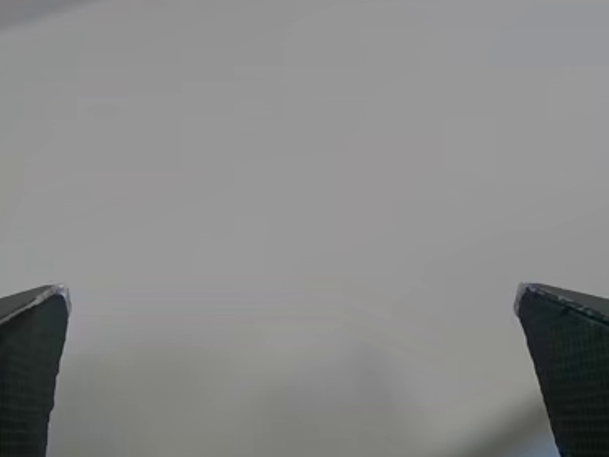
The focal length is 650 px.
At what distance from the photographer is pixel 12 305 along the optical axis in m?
0.082

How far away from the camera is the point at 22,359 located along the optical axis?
0.256 ft

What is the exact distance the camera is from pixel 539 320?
0.099 m

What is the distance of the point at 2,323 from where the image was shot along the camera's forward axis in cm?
7.4

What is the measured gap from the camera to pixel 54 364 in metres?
0.091

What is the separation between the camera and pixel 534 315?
0.100 metres

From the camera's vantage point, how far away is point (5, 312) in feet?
0.254

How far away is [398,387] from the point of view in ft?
0.501

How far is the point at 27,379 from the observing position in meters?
0.079
